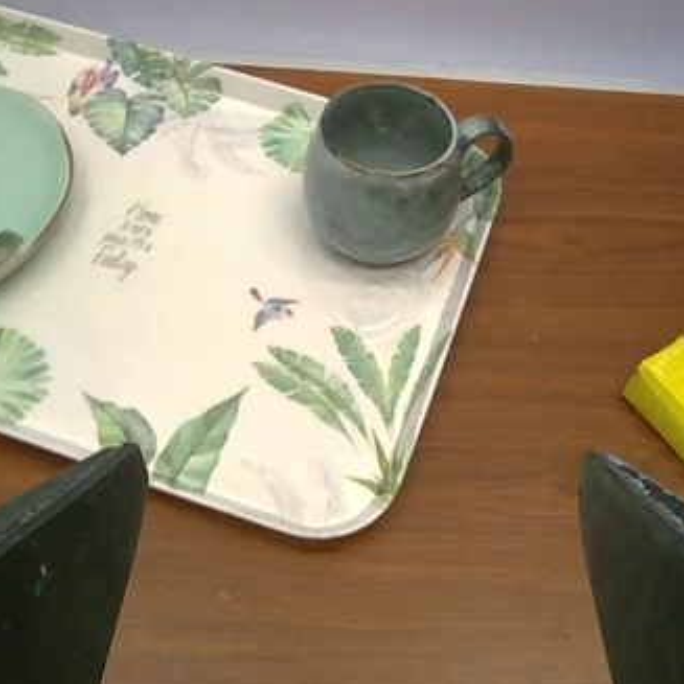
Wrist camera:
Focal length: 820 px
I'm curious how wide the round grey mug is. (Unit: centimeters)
9.3 centimeters
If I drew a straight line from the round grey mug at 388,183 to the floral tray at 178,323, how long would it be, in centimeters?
15.0 centimeters
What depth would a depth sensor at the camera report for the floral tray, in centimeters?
48.2 centimeters
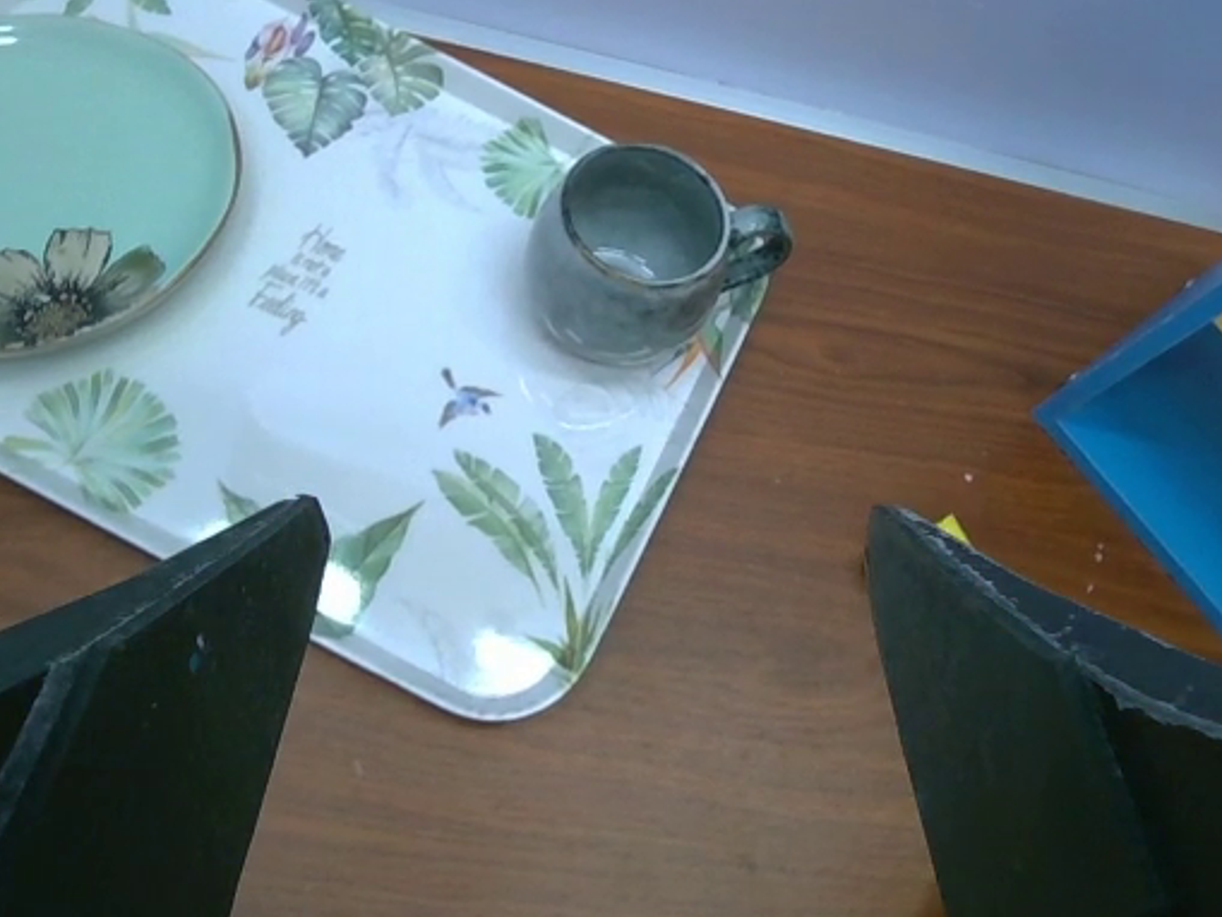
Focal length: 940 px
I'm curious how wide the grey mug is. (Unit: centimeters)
10.6 centimeters
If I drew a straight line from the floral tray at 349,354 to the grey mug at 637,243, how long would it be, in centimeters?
15.1 centimeters
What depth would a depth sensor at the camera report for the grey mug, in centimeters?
46.8 centimeters
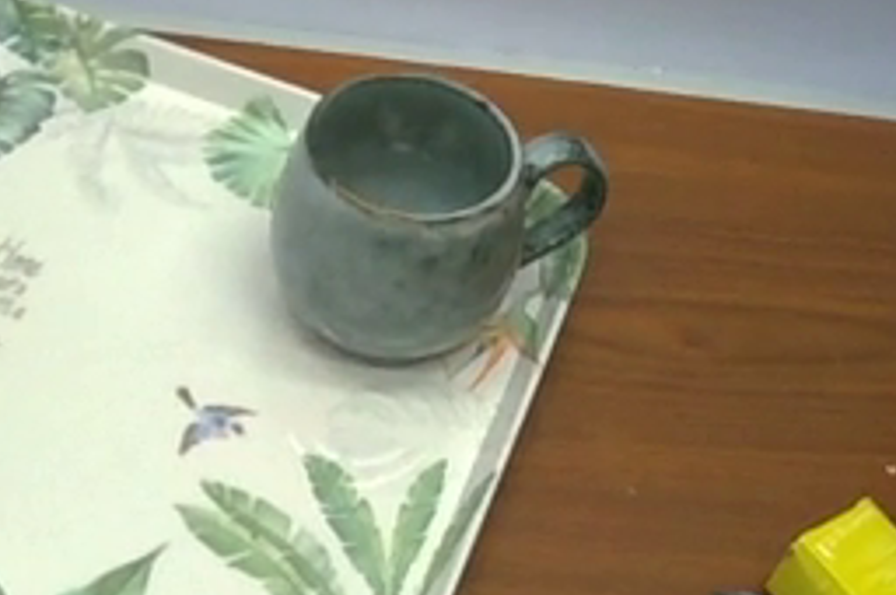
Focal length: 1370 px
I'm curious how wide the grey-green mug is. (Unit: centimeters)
9.1 centimeters
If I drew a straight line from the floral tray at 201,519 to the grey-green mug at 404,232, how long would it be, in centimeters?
12.6 centimeters
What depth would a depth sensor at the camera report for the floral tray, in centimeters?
49.2 centimeters
